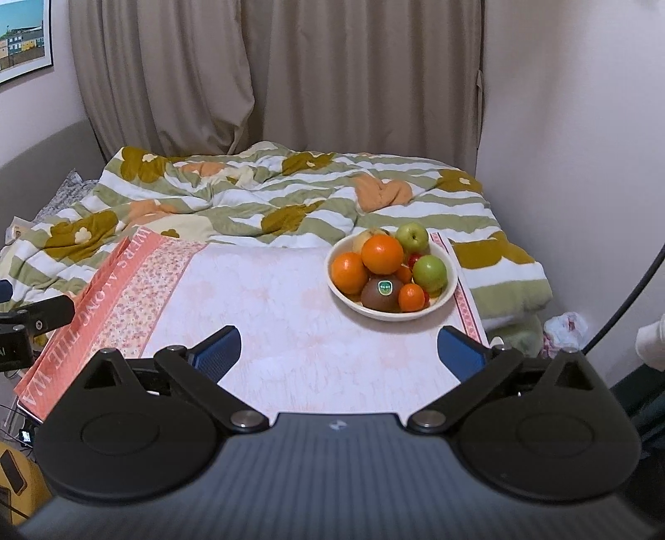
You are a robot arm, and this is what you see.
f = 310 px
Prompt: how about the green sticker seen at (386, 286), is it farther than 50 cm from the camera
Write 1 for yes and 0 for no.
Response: 0

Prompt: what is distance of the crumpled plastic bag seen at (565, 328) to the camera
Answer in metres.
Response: I'd estimate 0.676 m.

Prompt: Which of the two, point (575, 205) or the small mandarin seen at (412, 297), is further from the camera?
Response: I'd go with point (575, 205).

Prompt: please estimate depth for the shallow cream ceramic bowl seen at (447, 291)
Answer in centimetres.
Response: I'd estimate 42.4 cm.

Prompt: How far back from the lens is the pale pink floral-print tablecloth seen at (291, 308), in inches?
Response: Maybe 17.3 in.

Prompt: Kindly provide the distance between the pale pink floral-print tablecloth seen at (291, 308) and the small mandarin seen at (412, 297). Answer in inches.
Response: Around 6.7 in, point to point.

